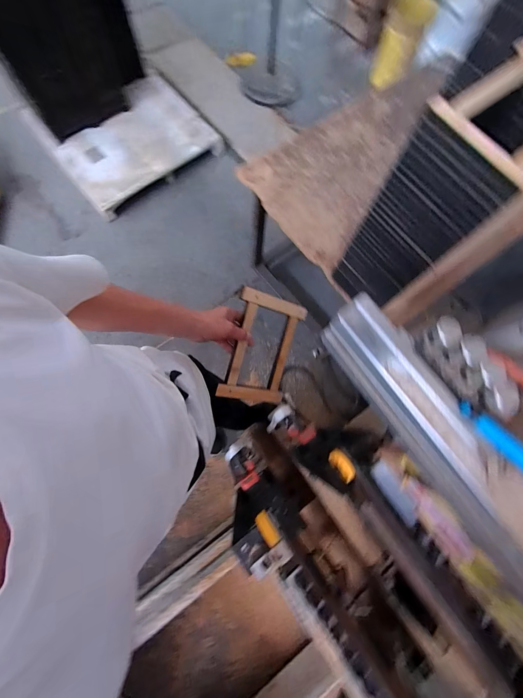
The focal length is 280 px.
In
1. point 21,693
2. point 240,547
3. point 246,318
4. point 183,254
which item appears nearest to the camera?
point 21,693

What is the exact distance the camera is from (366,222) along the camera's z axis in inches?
25.33

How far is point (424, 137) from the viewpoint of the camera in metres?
0.44

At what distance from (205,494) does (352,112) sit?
1.75 m

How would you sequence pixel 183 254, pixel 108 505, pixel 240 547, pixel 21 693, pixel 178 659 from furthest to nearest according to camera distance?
pixel 183 254, pixel 178 659, pixel 240 547, pixel 108 505, pixel 21 693

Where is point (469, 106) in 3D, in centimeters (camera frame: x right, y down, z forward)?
(30.3, -35.2, 41.5)

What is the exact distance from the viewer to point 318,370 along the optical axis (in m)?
1.53

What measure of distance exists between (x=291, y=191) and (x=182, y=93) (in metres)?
1.78

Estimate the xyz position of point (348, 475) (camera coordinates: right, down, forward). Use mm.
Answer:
(145, 211, 476)

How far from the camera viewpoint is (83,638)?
0.18m

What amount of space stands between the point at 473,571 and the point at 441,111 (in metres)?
0.60

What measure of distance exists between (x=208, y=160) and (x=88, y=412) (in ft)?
7.08

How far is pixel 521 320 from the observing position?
749mm

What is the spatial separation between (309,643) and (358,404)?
101.8 cm

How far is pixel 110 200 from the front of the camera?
5.687 ft

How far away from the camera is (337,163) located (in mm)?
1047

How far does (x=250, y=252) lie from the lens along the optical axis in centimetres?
169.3

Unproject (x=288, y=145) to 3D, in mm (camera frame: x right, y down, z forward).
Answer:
(97, -743, 1042)

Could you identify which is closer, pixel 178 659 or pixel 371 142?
pixel 371 142

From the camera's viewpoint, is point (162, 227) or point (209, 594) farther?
point (162, 227)

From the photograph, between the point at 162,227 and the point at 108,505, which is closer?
the point at 108,505

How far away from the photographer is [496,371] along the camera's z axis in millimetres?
222

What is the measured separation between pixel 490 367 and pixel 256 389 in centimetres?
49.0
